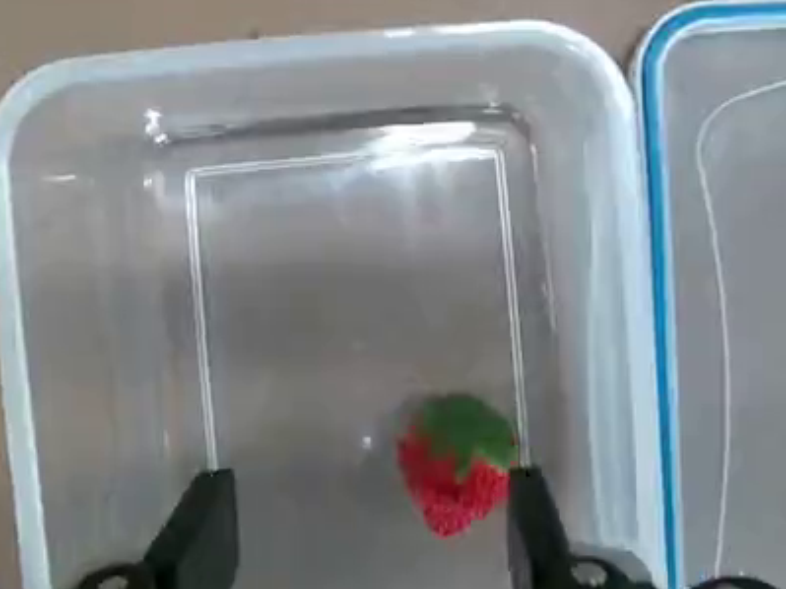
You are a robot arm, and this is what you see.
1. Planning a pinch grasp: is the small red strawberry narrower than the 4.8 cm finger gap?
yes
